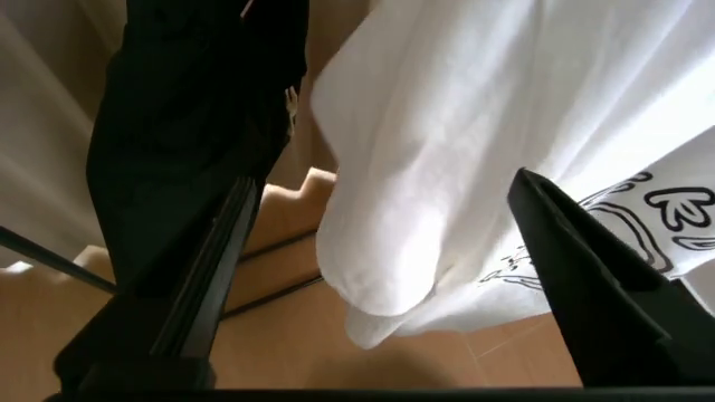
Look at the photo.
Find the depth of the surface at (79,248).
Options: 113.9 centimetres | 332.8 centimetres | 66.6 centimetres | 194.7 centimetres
113.9 centimetres
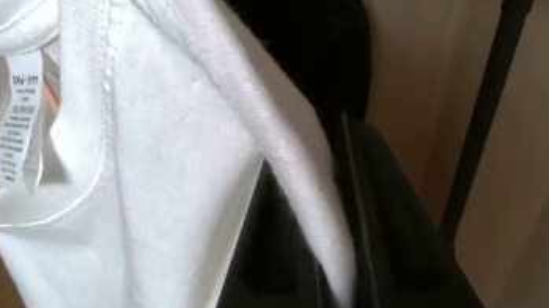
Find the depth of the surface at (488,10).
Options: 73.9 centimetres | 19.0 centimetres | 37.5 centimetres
73.9 centimetres
